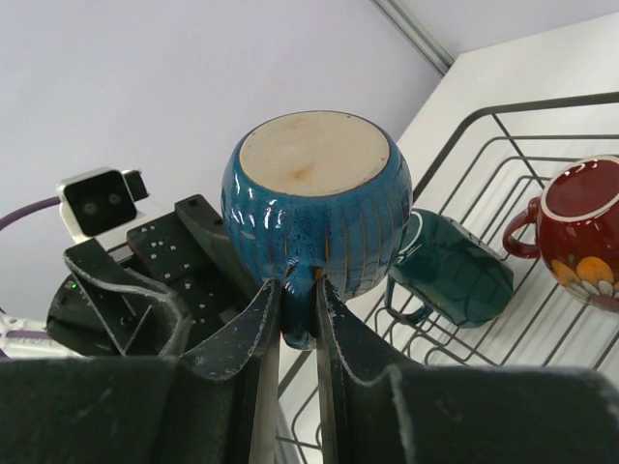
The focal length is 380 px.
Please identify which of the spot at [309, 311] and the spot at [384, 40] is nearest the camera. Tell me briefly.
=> The spot at [309, 311] is closest.
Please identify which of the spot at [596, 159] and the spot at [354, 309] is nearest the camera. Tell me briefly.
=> The spot at [596, 159] is closest.
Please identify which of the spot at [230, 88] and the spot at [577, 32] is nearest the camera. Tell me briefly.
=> The spot at [577, 32] is closest.
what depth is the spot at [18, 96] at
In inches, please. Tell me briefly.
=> That's 24.0 inches.
